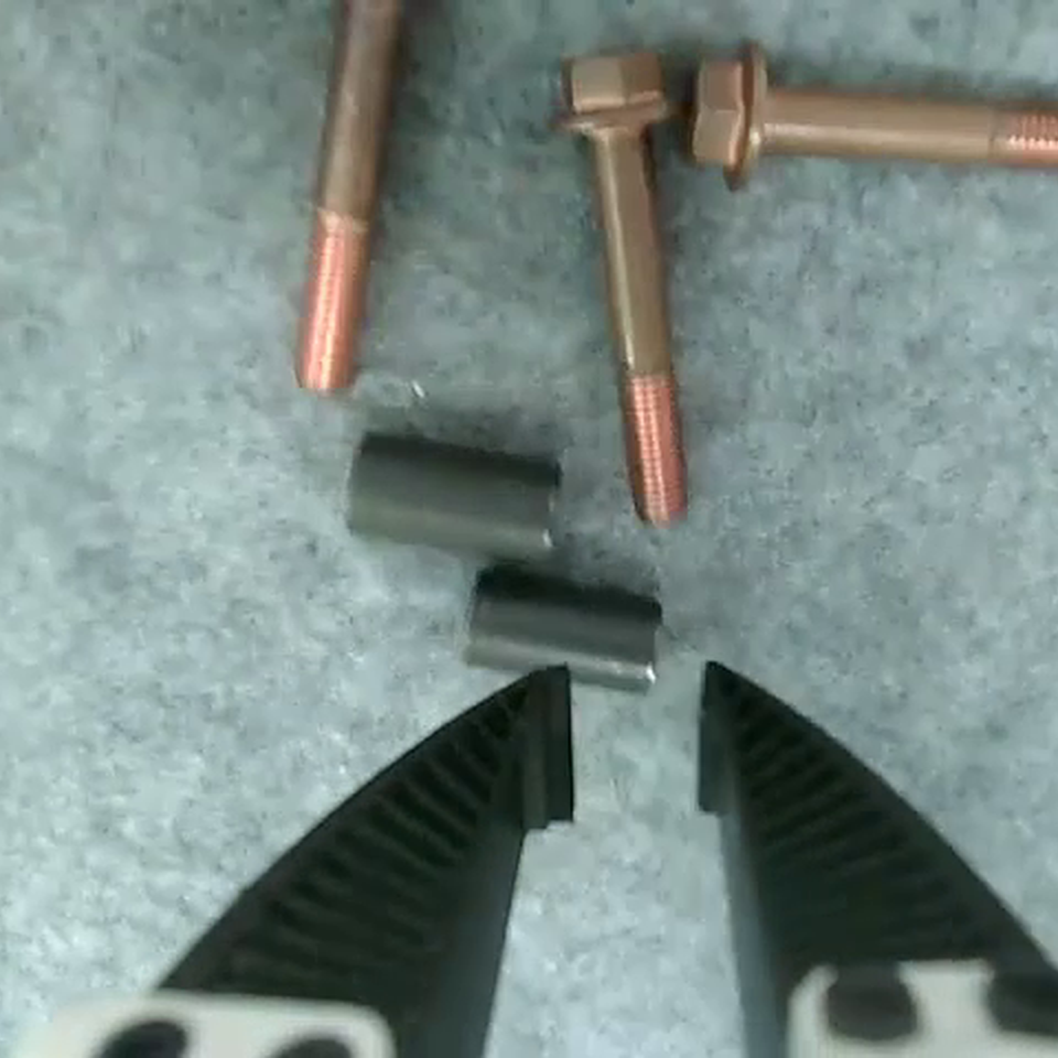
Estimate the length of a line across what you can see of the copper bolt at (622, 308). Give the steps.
Physical size ≈ 6.8 cm
Opposite edges: (613, 56), (630, 488)
Size in the image = √((630 - 613)² + (488 - 56)²) = 432 px
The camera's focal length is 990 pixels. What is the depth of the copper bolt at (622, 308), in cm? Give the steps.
Depth = focal length × physical size / size in the image = 990 × 6.8 / 432 = 15.6 cm
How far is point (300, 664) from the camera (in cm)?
19.4
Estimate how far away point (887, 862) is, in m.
0.095
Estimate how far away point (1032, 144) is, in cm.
15.0
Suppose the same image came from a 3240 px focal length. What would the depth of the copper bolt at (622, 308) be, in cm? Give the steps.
Depth = focal length × physical size / size in the image = 3240 × 6.8 / 432 = 51.0 cm
